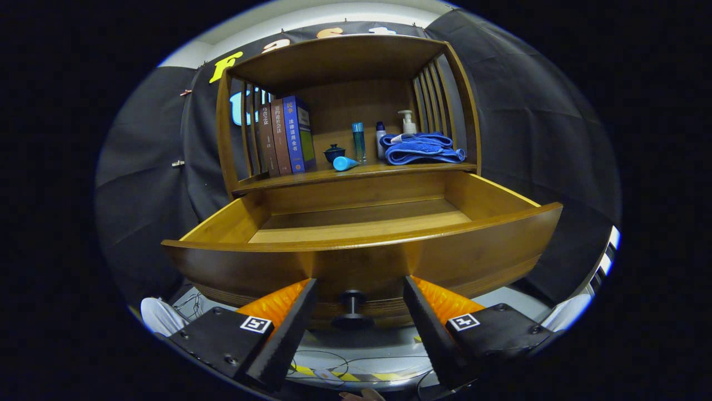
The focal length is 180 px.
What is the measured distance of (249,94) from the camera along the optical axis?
0.362 meters

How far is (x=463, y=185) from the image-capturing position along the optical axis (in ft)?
1.134

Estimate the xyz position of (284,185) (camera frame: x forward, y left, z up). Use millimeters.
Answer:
(320, 141, 50)

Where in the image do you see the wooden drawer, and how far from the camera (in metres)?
(361, 261), 0.125 metres

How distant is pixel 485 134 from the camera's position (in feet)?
2.264

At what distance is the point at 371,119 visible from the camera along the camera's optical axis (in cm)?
58.5

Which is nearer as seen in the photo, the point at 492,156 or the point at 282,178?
the point at 282,178

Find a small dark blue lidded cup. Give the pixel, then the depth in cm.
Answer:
(334, 152), 52.4 cm

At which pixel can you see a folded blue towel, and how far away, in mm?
[420, 149], 348 mm

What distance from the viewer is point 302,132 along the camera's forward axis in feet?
1.618

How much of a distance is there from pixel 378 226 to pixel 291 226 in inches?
7.68

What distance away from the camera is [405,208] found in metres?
0.425

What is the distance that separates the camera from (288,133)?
1.486ft

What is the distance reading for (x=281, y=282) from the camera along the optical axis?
5.28 inches

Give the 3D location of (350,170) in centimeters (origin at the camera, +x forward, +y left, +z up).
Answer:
(36.0, 1.9, 8.7)

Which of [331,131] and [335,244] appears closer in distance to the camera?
[335,244]

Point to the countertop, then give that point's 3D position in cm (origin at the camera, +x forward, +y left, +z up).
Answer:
(311, 177), at (34.2, 9.3, 6.9)

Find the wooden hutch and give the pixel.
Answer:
[334, 58]

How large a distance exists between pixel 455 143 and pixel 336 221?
36.1cm

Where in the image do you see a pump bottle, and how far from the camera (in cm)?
[407,121], 51.6 cm

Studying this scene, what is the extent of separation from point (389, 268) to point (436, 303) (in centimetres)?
4.8

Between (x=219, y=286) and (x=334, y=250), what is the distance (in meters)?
0.161

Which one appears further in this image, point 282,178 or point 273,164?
point 273,164
